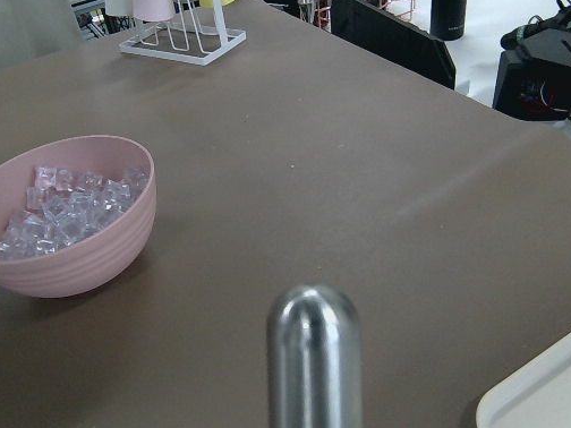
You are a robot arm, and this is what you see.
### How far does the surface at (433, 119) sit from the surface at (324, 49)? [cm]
30.3 centimeters

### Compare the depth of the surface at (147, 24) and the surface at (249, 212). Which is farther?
the surface at (147, 24)

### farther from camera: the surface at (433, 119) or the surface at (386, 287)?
the surface at (433, 119)

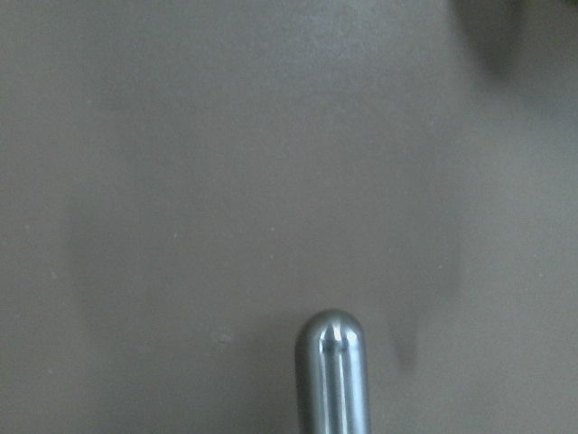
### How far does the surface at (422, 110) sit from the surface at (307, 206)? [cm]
6.2 centimeters

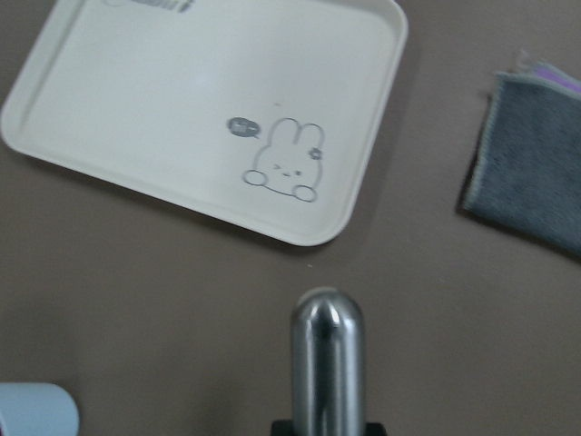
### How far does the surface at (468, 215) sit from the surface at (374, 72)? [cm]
13.8 centimeters

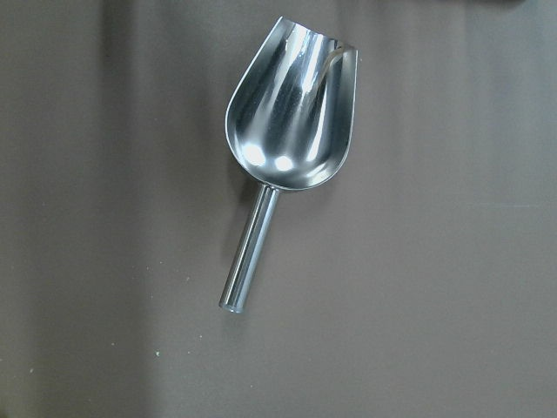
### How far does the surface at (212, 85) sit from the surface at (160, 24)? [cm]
6.4 centimeters

